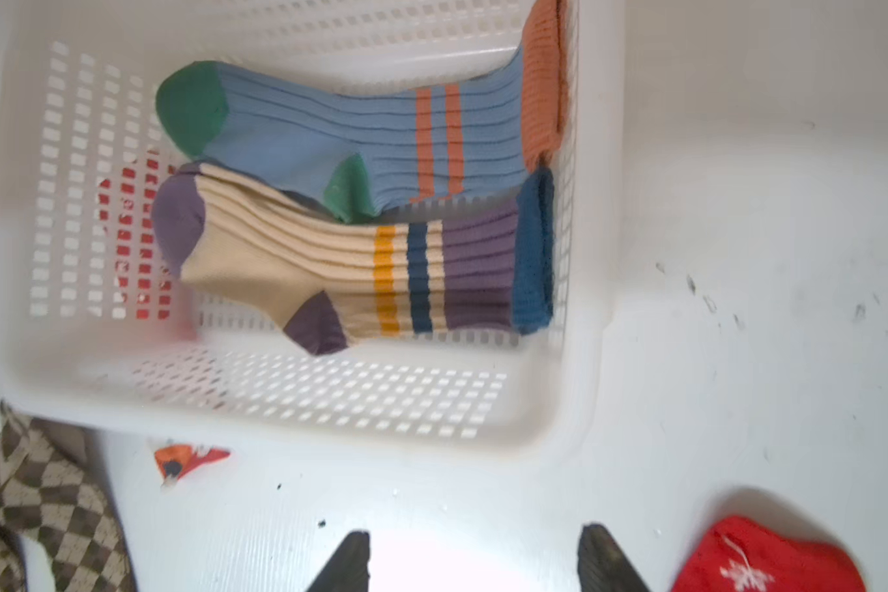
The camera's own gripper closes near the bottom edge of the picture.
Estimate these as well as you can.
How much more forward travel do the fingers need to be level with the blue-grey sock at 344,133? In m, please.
0.248 metres.
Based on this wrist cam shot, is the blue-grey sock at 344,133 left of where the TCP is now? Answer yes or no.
Yes.
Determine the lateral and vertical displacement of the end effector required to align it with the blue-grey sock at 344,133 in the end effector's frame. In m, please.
Left by 0.078 metres, up by 0.057 metres.
